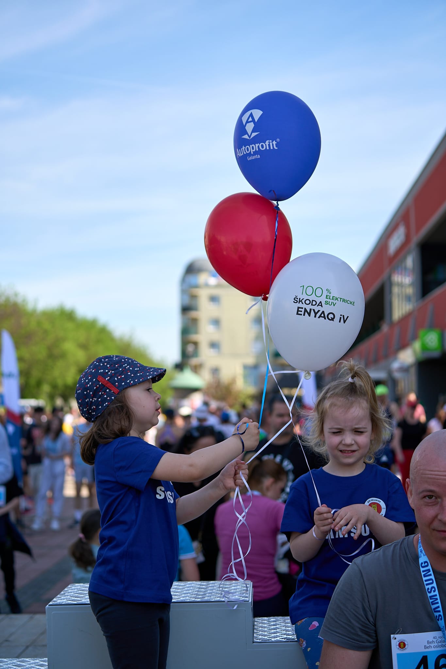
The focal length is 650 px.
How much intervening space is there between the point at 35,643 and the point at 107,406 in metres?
3.02

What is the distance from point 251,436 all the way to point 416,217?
76.3 ft

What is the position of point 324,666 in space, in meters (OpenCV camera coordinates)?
(0.30, 0.97, 1.90)

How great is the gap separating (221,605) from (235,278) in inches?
63.5

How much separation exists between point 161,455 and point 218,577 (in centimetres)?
264

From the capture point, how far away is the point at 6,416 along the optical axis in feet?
31.9

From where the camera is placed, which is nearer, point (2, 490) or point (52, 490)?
point (2, 490)

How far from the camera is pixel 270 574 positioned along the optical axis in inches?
159

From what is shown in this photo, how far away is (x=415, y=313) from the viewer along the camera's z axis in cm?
2495

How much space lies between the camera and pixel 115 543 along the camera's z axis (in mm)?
2494

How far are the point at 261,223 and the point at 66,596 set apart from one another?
2047 millimetres

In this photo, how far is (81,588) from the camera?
3.21 m

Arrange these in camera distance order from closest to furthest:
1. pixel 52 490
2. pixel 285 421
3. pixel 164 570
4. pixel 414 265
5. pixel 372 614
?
pixel 372 614 → pixel 164 570 → pixel 285 421 → pixel 52 490 → pixel 414 265

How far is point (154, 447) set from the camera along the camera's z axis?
256 centimetres

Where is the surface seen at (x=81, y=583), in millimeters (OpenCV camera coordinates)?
(-781, 1379, 3617)

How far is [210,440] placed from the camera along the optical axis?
5.61m

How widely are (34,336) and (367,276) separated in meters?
21.4

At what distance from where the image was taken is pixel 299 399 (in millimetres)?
11781

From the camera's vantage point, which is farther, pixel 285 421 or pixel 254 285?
pixel 285 421

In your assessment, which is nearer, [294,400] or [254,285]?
[294,400]

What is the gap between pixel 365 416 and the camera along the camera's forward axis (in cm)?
284

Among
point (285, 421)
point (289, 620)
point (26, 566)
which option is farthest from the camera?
point (26, 566)

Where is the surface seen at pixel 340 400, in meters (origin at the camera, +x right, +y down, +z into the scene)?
(0.52, 0.29, 2.86)
